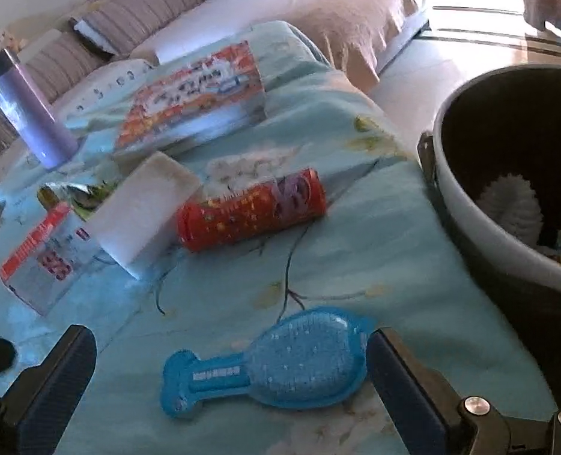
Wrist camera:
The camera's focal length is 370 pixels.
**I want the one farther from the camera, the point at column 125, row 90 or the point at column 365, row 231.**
Of the point at column 125, row 90 and the point at column 365, row 231, the one farther from the camera is the point at column 125, row 90.

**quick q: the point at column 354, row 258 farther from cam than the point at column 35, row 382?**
yes

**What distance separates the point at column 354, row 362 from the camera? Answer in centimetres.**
Seen from the camera, the point at column 354, row 362 lies at a depth of 14 centimetres.

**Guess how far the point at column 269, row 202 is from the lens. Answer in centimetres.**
The depth of the point at column 269, row 202 is 21 centimetres.

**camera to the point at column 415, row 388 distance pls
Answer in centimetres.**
The depth of the point at column 415, row 388 is 8 centimetres.

